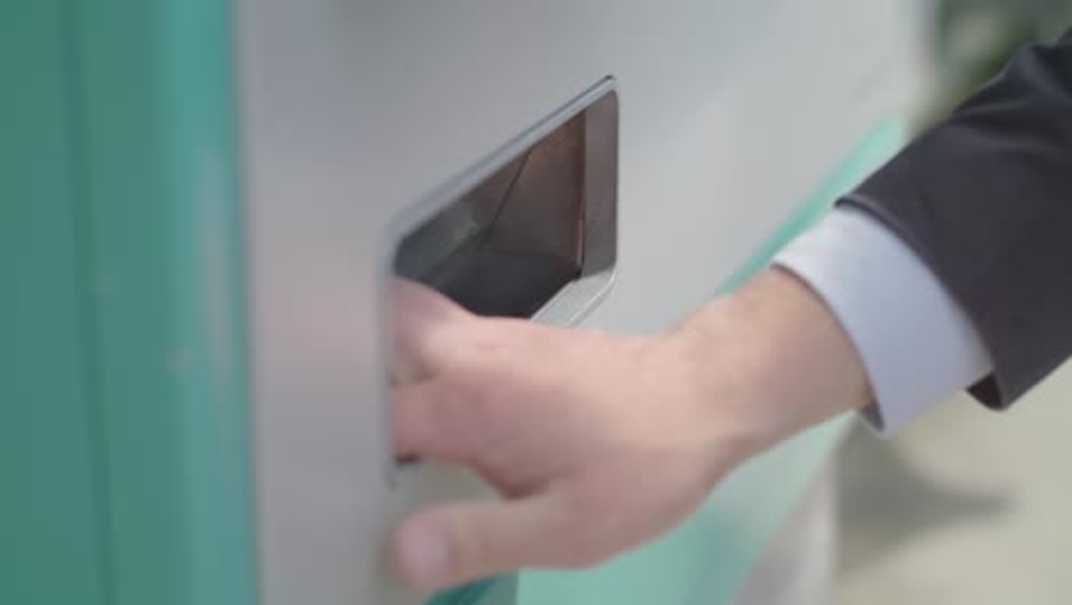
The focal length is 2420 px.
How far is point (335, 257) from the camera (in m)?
0.73
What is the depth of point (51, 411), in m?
0.72
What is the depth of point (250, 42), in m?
0.68
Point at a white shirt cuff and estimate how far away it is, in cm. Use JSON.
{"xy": [889, 315], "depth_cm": 88.8}
